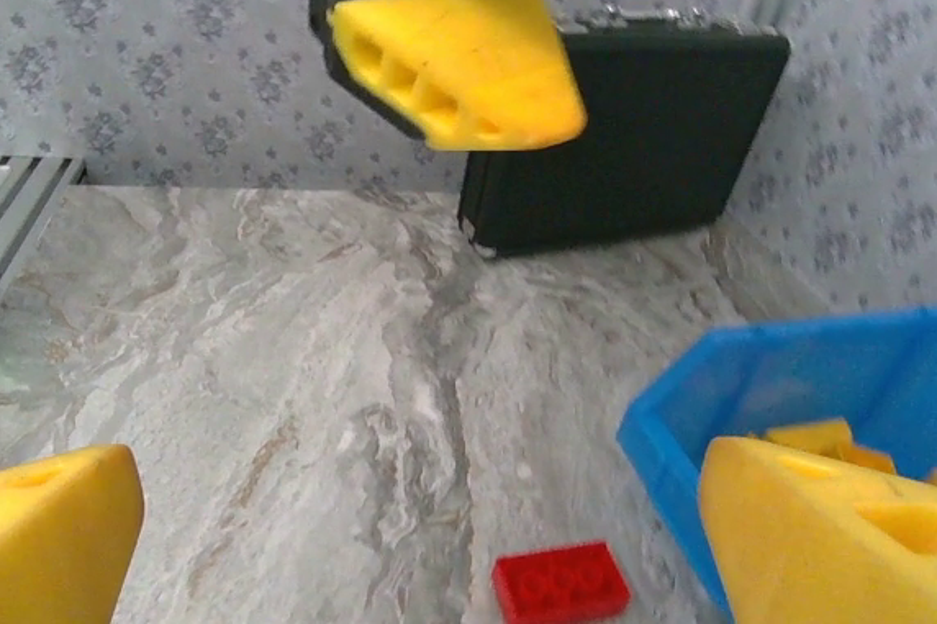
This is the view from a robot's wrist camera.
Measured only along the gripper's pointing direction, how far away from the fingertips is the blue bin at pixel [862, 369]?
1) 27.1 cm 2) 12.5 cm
1

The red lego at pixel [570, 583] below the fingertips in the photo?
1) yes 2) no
1

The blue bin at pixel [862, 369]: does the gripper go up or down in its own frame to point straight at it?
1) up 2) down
2

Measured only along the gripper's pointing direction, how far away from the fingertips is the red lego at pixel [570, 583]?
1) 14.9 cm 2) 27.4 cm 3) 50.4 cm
1

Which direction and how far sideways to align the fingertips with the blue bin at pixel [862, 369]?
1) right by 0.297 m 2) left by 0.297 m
1

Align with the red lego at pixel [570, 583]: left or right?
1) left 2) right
2

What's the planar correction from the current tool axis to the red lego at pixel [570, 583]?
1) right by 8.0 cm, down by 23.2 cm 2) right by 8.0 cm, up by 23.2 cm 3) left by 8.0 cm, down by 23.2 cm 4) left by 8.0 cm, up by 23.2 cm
1

